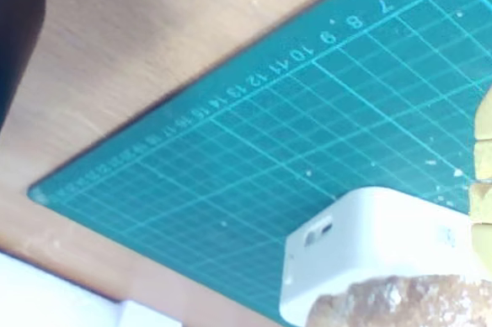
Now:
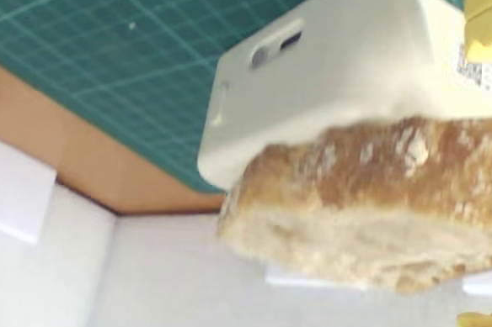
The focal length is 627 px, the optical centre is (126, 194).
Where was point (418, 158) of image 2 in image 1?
[395, 300]
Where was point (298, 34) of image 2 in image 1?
[330, 224]
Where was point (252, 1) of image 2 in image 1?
[298, 205]
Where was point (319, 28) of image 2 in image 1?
[340, 221]
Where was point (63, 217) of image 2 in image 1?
out of view
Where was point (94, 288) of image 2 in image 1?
out of view
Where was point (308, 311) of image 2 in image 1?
out of view
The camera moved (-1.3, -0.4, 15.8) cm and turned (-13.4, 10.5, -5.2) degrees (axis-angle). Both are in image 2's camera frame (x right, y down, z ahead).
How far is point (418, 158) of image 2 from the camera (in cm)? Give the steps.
Match in image 1: (395, 300)
Lens distortion: small
Corrected for the turn = (395, 300) rotated by (13.4, -10.5, 5.2) degrees = (261, 168)
Disparity in x = 261 - 418 = -157 px
Pixels from centre = 261 - 126 = 135 px
Depth = (focal length * move right - pixels from centre * move ahead) / disparity = (627 * (-1.3) - 135 * 15.8) / (-157) = (-815.1 - 2133) / (-157) = -2948.1 / (-157) = 18.8 cm
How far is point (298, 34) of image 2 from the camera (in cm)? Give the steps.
Match in image 1: (330, 224)
Lens distortion: small
Corrected for the turn = (330, 224) rotated by (13.4, -10.5, 5.2) degrees = (213, 90)
Disparity in x = 213 - 298 = -85 px
Pixels from centre = 213 - 126 = 87 px
Depth = (focal length * move right - pixels from centre * move ahead) / disparity = (627 * (-1.3) - 87 * 15.8) / (-85) = (-815.1 - 1374.6) / (-85) = -2189.7 / (-85) = 25.8 cm
